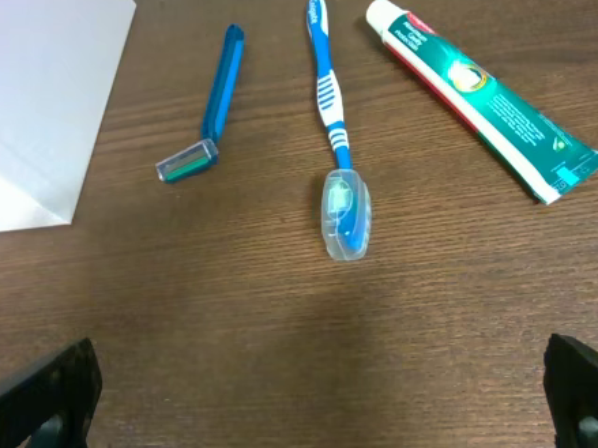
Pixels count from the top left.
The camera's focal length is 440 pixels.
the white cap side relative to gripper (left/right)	Right
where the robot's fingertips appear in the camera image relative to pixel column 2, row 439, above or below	Above
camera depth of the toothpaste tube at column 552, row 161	0.191 m
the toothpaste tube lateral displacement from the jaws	Right by 0.104 m
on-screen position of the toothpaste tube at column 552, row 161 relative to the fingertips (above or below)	Above
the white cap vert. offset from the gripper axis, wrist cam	Up by 0.065 m
